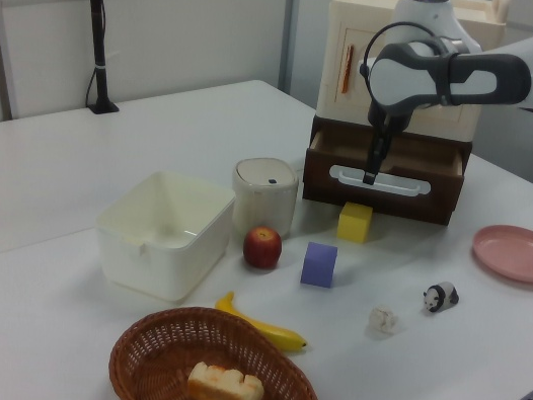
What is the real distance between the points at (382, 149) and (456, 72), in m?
0.319
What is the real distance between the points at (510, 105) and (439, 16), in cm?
22.3
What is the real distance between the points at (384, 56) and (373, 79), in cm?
3.6
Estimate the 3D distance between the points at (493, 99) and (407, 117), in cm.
30.2
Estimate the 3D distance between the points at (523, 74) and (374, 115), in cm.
36.1
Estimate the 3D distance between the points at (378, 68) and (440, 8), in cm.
13.9
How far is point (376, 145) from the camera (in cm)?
108.4
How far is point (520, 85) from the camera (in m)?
0.726
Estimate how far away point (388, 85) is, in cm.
86.6
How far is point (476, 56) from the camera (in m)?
0.766
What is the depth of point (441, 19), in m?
0.905
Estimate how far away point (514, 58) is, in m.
0.727
